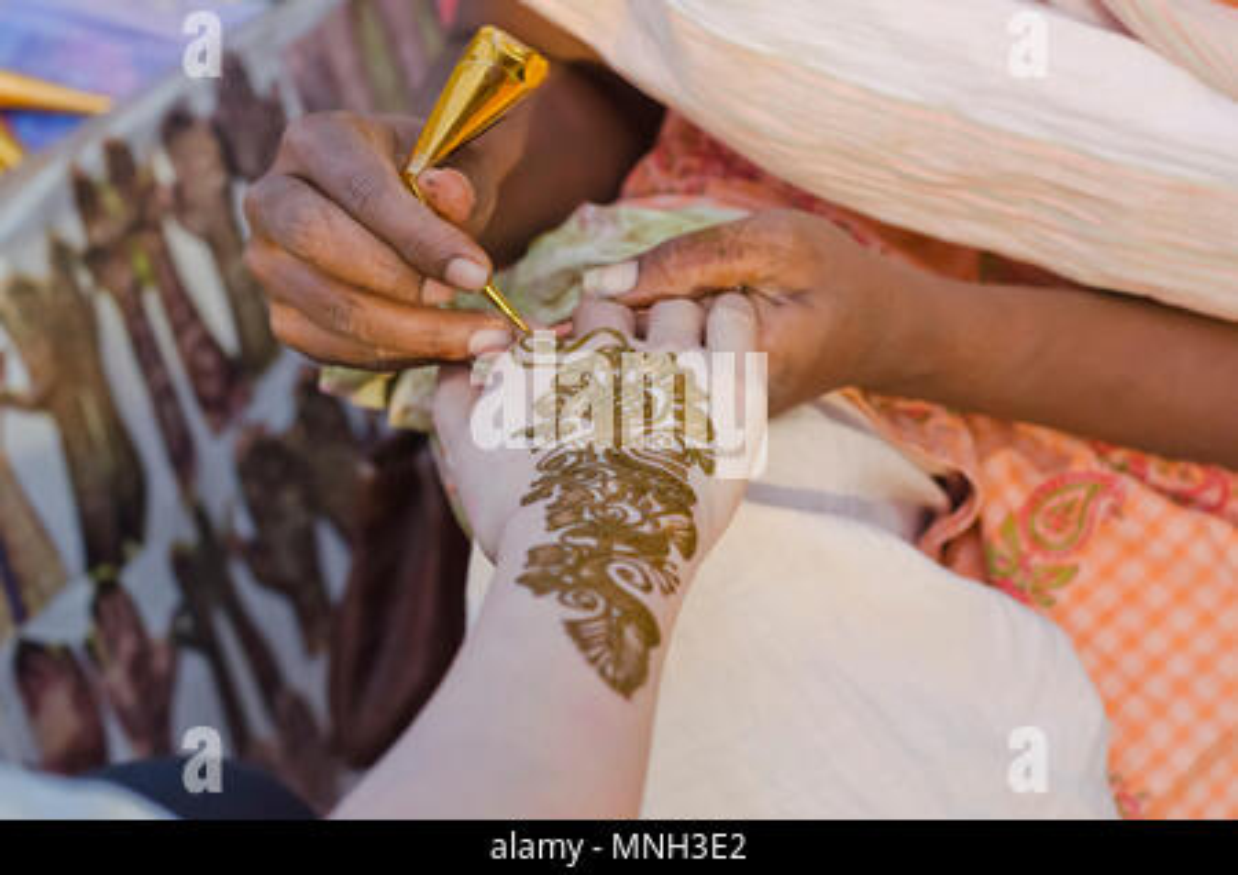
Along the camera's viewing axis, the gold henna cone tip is 48cm out.
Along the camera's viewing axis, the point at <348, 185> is 48cm out.
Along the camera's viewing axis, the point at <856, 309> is 51cm out.
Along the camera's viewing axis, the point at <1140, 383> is 54cm out.
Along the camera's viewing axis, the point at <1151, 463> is 56cm out.
